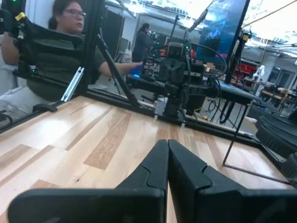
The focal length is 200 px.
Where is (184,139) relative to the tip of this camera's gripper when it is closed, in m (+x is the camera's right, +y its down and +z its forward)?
(0.110, 0.073, 0.566)

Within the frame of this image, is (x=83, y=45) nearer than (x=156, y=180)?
No

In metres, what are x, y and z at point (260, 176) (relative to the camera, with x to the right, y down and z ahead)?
(0.317, 0.185, 0.566)

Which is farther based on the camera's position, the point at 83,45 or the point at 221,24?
the point at 221,24

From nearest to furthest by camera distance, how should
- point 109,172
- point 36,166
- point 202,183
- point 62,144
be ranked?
point 202,183
point 36,166
point 109,172
point 62,144

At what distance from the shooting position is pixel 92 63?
2.536 ft

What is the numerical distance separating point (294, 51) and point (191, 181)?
5.26 m

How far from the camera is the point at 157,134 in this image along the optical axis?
2.121ft

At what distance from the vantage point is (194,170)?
0.07m

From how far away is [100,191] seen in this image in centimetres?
3.6

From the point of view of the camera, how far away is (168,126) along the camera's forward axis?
74.2 centimetres

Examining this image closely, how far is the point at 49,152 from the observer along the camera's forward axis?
409mm

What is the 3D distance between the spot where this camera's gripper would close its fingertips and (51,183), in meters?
0.30

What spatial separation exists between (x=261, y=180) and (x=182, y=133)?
0.913 feet

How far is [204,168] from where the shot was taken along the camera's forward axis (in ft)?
0.24

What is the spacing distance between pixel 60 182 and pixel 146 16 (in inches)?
163.88

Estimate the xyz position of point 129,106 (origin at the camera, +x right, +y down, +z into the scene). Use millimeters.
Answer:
(-77, -21, 806)

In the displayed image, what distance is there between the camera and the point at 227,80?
1418mm

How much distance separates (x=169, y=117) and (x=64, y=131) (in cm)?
40.4

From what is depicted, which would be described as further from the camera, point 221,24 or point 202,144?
point 221,24

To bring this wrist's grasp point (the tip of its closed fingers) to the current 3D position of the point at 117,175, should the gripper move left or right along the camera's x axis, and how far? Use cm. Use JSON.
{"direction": "left", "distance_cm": 7.2}

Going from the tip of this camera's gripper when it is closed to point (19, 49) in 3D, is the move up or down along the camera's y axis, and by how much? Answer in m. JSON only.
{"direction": "up", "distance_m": 0.261}

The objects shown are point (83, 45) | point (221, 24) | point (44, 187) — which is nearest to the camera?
point (44, 187)

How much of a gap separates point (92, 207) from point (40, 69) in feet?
3.11

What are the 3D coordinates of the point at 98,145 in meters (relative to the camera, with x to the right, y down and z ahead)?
(-0.119, 0.082, 0.484)

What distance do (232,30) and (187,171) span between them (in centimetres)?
109.6

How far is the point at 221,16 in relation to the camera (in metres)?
1.15
